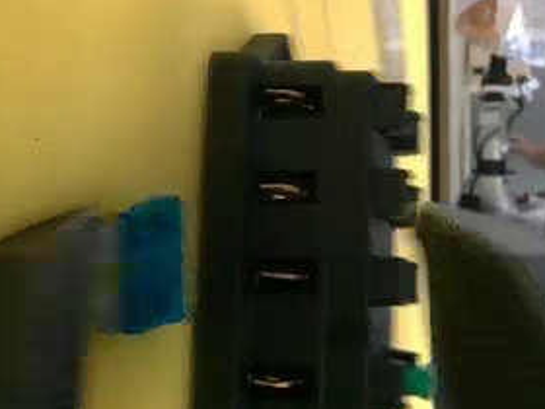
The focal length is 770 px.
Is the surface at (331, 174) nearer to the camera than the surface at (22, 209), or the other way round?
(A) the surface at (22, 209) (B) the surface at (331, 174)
A
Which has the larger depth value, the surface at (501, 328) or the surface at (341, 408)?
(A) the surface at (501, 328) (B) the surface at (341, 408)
B
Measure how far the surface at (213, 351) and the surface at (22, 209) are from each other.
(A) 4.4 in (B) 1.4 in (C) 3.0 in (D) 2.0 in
D
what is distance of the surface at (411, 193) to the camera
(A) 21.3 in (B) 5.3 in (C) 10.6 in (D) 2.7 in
B
